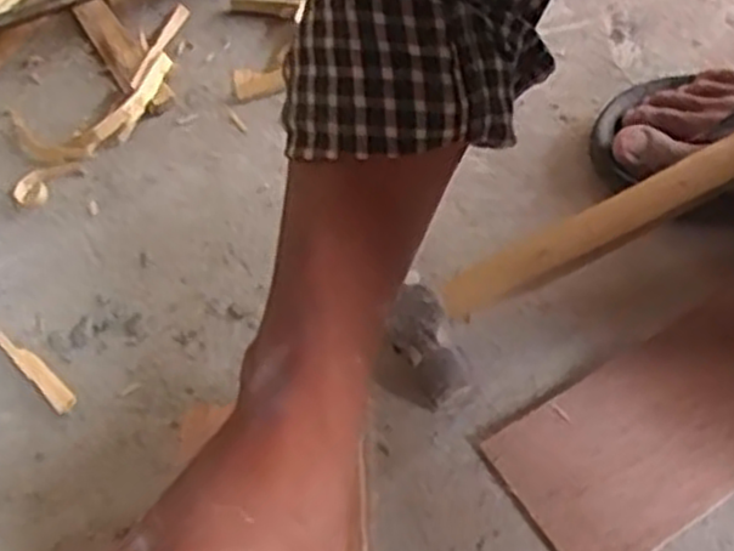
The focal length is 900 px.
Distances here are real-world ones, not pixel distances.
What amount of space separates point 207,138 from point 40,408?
8.27 inches

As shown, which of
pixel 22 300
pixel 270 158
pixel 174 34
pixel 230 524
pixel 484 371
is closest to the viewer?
pixel 230 524

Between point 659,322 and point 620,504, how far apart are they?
11.3 cm

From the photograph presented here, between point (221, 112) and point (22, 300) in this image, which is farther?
point (221, 112)

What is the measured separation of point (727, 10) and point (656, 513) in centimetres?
39.9

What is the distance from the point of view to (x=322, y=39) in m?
0.337

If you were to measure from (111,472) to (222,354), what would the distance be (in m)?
0.084

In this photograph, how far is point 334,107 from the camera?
335 millimetres

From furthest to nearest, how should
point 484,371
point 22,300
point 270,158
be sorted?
point 270,158 > point 22,300 > point 484,371

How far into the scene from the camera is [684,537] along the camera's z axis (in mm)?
428

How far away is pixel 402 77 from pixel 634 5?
0.389m

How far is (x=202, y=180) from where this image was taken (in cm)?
59.0

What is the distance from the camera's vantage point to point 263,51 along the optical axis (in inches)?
25.72

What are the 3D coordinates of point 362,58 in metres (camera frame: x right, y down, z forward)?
(-0.001, -0.078, 0.327)

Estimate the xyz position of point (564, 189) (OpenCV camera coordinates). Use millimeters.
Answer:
(127, -55, 572)

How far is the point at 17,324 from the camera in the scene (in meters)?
0.530

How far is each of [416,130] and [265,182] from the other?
0.873 feet

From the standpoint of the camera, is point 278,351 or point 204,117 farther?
point 204,117

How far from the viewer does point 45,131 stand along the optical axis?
2.039 feet

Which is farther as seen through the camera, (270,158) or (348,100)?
(270,158)

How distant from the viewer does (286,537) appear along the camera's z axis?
0.322m

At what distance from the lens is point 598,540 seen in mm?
427

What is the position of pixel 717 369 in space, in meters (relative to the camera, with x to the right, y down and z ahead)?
(0.190, 0.051, 0.472)
